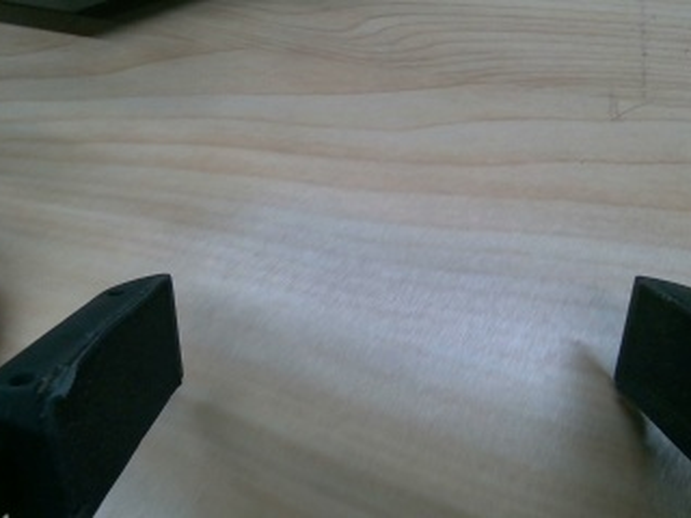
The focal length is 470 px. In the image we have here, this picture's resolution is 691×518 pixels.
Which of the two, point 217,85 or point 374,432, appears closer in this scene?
point 374,432

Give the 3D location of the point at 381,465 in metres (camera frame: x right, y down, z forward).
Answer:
(0.009, 0.054, 0.124)

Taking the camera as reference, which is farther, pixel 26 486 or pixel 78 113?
pixel 78 113

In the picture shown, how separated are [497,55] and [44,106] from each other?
20.1 centimetres

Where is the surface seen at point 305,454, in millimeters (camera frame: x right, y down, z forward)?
(-11, 53, 127)

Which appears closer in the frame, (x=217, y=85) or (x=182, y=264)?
(x=182, y=264)

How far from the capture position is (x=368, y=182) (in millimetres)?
171

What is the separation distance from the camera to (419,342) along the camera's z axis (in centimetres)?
13.9

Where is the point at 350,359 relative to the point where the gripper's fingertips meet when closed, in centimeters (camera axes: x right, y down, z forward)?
(-1.0, 2.3, 2.7)

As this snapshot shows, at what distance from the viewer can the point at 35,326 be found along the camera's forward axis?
15.6 cm

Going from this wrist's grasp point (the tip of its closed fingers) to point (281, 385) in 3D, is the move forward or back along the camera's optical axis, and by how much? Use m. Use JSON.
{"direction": "forward", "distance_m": 0.025}

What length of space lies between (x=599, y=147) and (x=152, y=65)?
0.195 m

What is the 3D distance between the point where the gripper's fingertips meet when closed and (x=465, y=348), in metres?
0.040

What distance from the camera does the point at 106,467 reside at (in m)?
0.072

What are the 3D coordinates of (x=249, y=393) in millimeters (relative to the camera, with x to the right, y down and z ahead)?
(-28, 39, 137)

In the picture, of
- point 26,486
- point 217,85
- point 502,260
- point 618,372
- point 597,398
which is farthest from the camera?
point 217,85

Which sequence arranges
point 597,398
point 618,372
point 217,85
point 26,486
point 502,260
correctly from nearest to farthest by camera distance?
point 26,486
point 618,372
point 597,398
point 502,260
point 217,85

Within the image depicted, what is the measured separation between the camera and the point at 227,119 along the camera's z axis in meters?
0.195

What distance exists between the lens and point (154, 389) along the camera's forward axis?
86mm

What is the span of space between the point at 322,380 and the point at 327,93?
0.120m

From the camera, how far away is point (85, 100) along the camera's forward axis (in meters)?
0.212

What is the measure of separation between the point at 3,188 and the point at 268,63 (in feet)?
0.396

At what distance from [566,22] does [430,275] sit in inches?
5.41

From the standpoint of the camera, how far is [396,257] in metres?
0.154

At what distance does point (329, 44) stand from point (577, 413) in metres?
0.177

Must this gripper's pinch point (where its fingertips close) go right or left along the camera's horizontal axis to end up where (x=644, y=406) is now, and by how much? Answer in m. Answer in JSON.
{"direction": "right", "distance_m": 0.046}

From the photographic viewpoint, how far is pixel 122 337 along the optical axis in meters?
0.076
